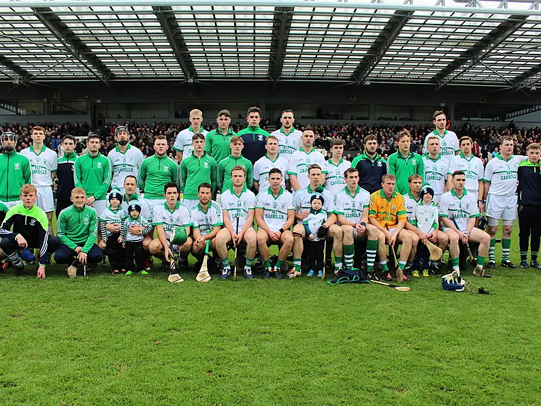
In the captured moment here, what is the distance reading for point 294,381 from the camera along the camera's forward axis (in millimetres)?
3148

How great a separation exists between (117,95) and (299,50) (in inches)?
597

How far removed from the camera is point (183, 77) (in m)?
30.9

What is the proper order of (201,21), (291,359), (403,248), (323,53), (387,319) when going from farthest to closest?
(323,53), (201,21), (403,248), (387,319), (291,359)

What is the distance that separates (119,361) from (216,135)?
4.50 metres

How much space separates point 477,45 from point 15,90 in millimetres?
31262

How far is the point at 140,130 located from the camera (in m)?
30.7

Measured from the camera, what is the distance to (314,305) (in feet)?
16.0

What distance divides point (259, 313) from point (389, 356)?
143 centimetres

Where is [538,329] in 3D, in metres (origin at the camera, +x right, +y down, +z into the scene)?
(2.42, 1.14, 4.23)

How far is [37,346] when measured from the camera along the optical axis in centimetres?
371

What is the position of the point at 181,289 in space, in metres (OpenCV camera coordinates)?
(-1.06, 1.02, 5.56)

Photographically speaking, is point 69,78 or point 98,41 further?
point 69,78

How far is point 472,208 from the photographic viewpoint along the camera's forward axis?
6867 millimetres

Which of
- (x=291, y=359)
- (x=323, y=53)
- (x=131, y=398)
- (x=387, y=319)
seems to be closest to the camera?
(x=131, y=398)

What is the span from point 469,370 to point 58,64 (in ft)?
96.3

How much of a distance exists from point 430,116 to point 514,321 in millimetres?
33068

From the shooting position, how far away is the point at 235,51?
84.8ft

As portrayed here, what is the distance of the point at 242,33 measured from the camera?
75.9 ft

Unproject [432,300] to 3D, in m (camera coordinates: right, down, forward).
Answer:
(1.80, 1.08, 5.19)

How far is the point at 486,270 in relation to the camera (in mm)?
6965

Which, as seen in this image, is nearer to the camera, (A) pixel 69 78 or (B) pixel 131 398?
(B) pixel 131 398

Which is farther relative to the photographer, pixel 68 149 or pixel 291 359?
pixel 68 149
